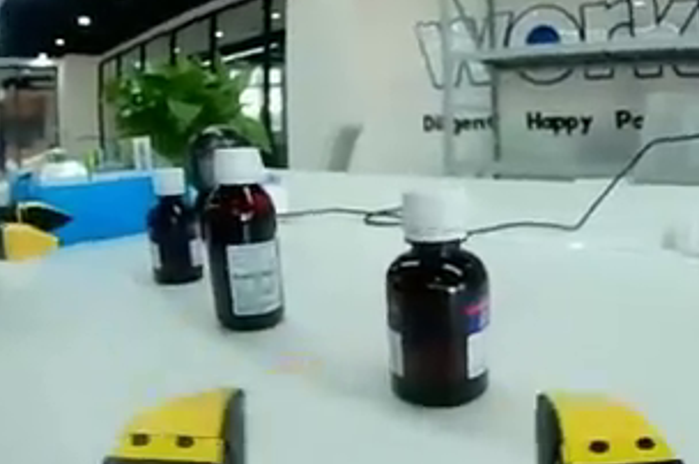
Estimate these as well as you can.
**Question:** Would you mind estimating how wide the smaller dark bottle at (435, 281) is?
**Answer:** roughly 4.4 cm

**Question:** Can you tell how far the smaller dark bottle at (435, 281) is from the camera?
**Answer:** roughly 20.0 cm

